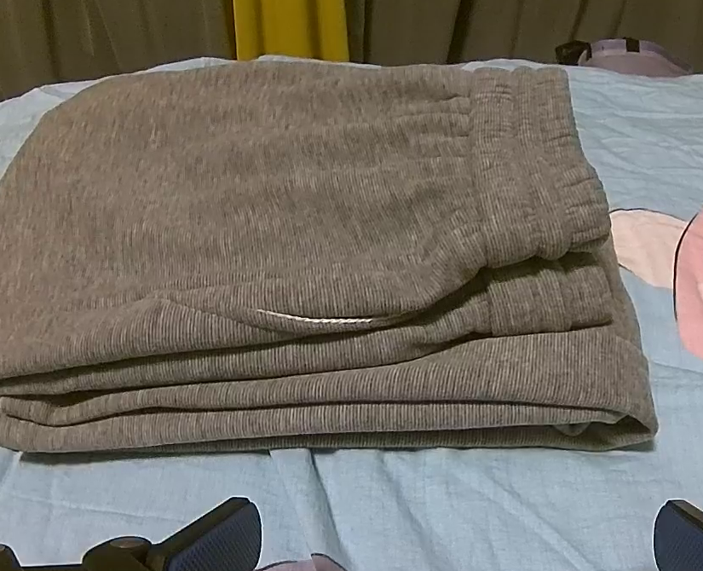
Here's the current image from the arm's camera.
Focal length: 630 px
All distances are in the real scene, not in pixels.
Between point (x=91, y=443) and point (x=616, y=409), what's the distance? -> Estimated: 212mm.
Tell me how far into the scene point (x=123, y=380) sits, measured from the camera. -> Roughly 237mm.
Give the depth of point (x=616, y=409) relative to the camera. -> The depth is 221mm.
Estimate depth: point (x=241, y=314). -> The depth is 230mm.
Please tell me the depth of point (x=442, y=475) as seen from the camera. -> I'd estimate 233mm.
